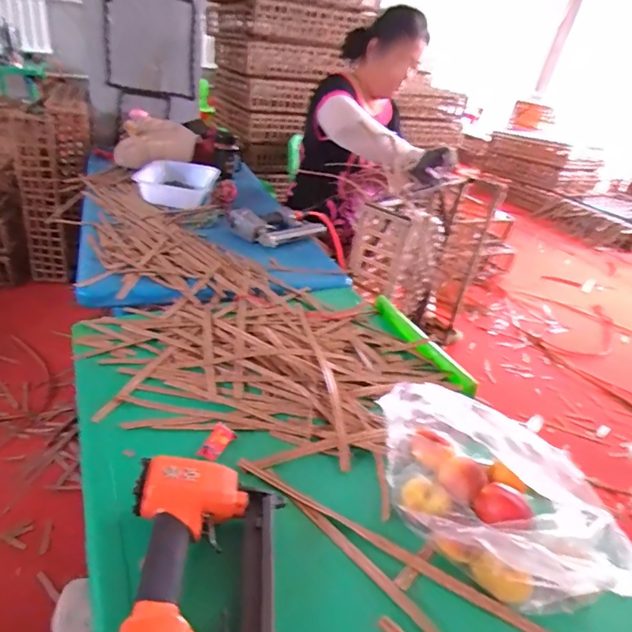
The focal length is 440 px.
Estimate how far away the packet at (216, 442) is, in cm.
56.4
